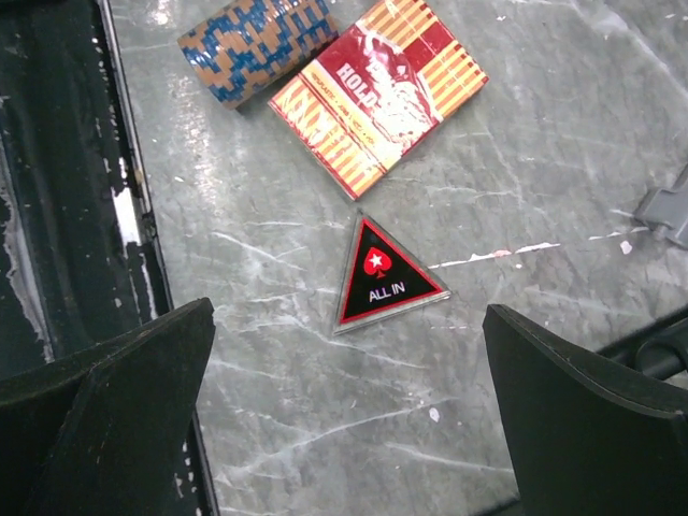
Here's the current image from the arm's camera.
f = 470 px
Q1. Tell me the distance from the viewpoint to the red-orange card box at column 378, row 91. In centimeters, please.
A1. 22.9 cm.

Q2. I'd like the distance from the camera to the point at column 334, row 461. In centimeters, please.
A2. 27.0 cm.

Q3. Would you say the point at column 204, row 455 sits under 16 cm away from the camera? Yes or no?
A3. No.

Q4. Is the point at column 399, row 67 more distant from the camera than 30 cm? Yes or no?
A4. No.

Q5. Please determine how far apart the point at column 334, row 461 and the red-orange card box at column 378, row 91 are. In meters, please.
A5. 0.205 m.

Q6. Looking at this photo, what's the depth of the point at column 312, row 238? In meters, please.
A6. 0.259 m.

